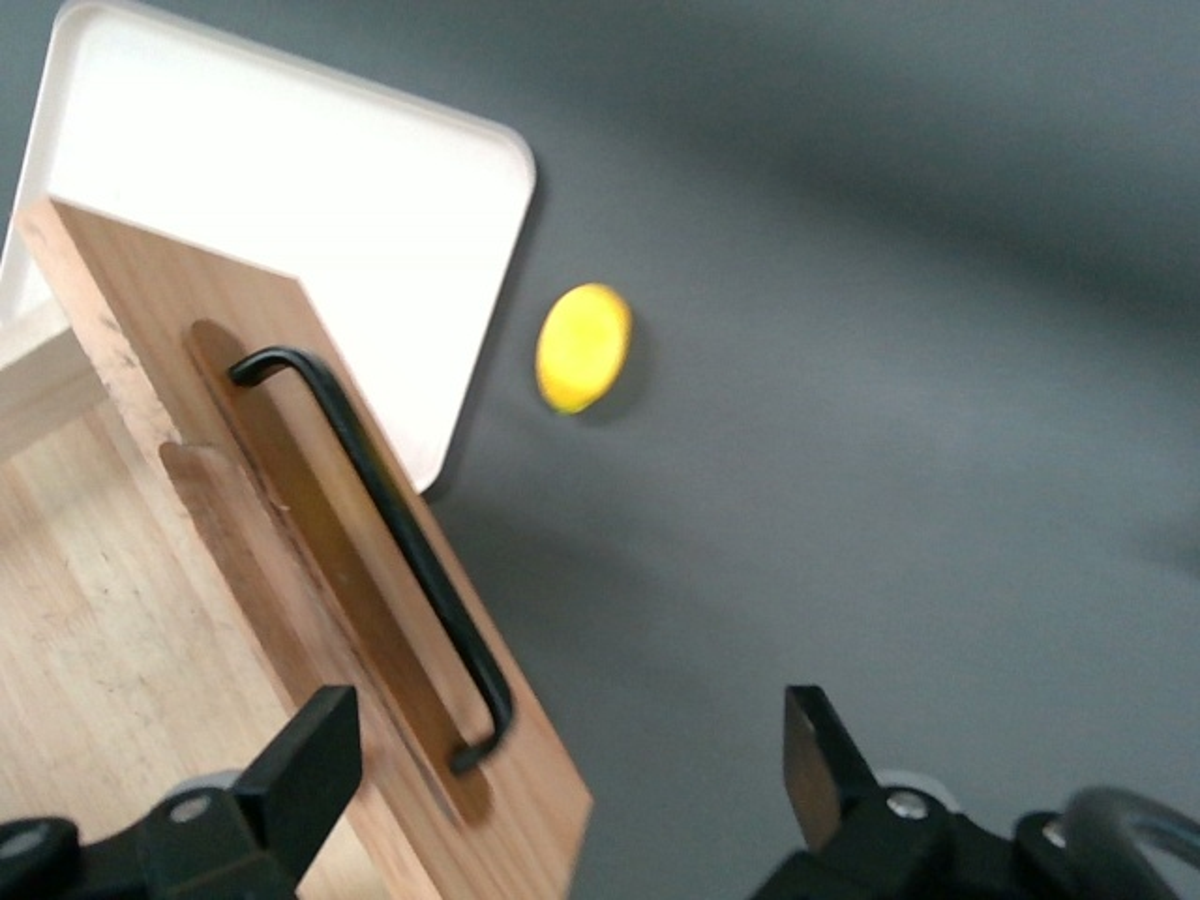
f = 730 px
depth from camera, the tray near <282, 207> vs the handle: farther
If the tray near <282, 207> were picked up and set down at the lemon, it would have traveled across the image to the right.
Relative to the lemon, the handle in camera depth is closer.
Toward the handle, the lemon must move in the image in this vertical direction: down.
